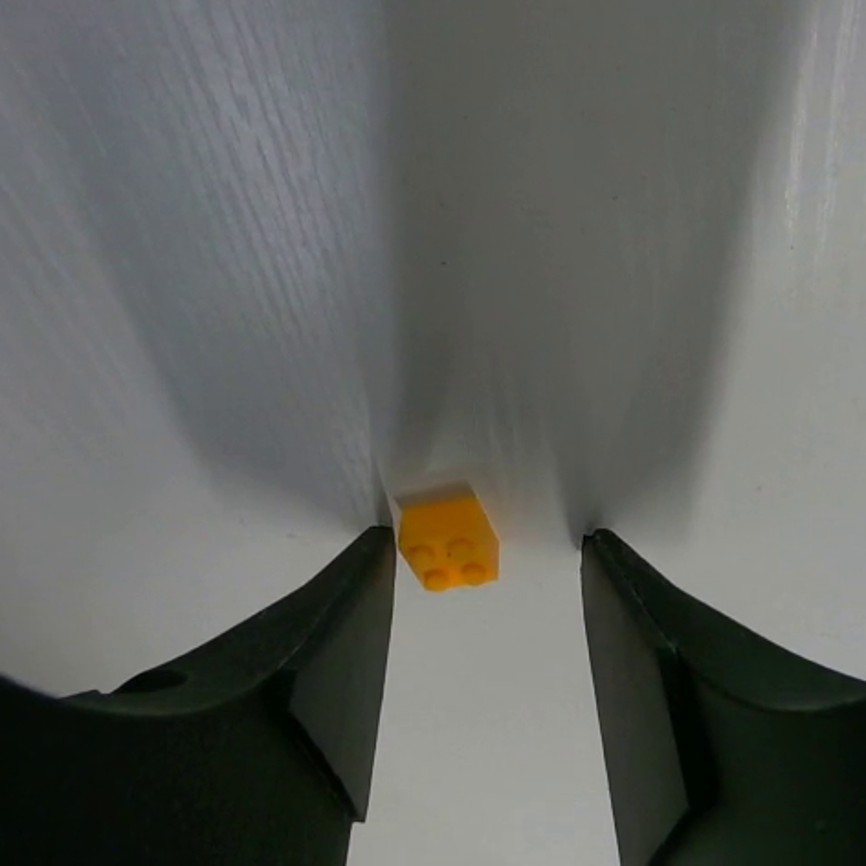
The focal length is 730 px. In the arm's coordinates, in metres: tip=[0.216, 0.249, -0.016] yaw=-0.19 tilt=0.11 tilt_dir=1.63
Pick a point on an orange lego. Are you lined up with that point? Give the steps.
Orange lego: at (446, 540)
Spot straight below the gripper: (485, 539)
Offset right in the image ≈ -0.007 m
Offset up in the image ≈ 0.007 m
Image right, in the arm's axes = (cos(yaw), sin(yaw)) = (cos(-0.19), sin(-0.19)) = (0.982, -0.189)
Image up, in the arm's axes = (-sin(yaw), cos(yaw)) = (0.189, 0.982)
Move = offset right × image right + offset up × image up = -0.007 × (0.982, -0.189) + 0.007 × (0.189, 0.982) = (-0.006, 0.008) m
New position = tip + move = (0.216, 0.249) + (-0.006, 0.008) = (0.210, 0.257) m
Distance to move = √((-0.006)² + 0.008²) = 0.010 m
Lined up (within 0.02 m)? 0.010 < 0.02, so yes
